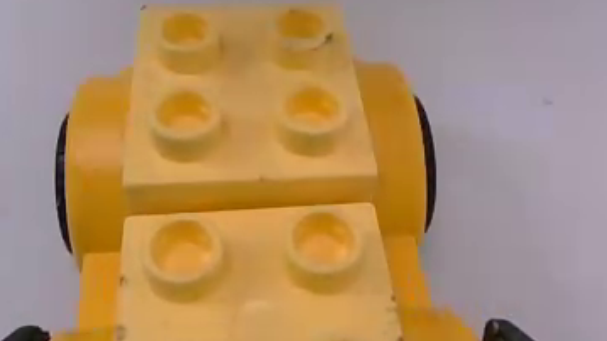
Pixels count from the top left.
the block at x=246, y=119 - width - 31 mm.
